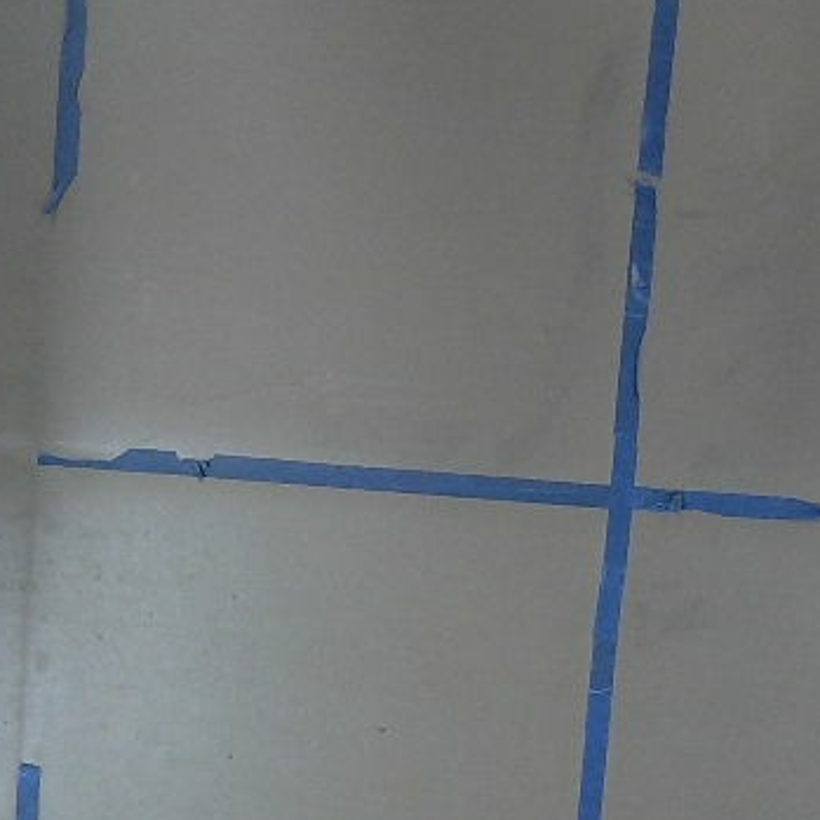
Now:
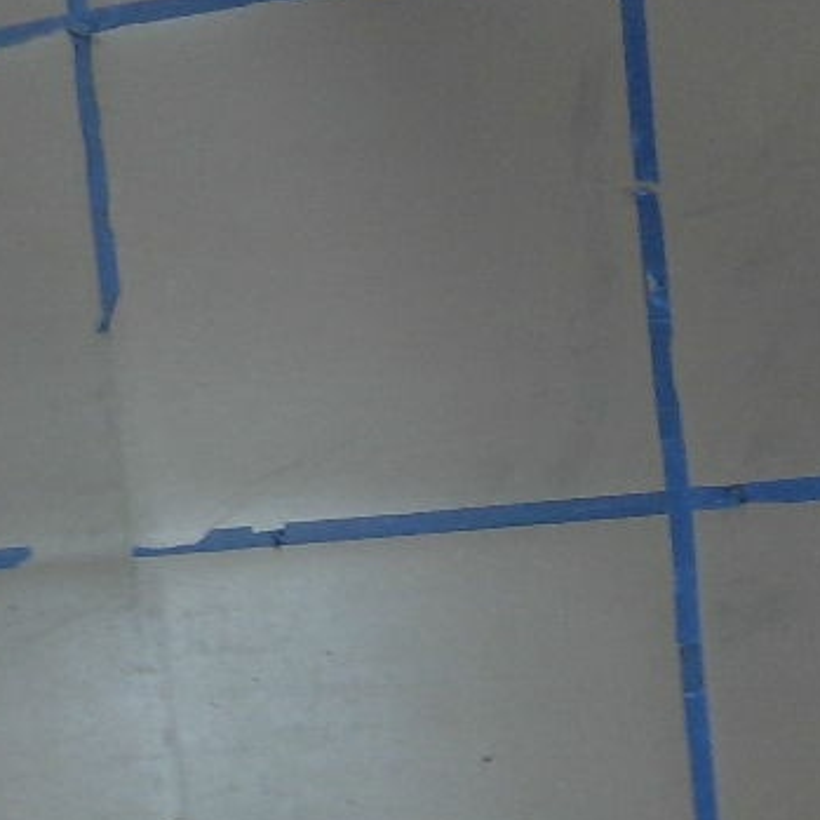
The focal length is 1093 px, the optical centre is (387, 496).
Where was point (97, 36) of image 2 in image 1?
out of view
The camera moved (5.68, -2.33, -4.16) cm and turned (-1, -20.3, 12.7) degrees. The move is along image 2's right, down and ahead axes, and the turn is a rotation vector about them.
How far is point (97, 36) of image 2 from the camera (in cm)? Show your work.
Same point in image 1: out of view, so can't triangulate
Depth ≈ 51.4 cm
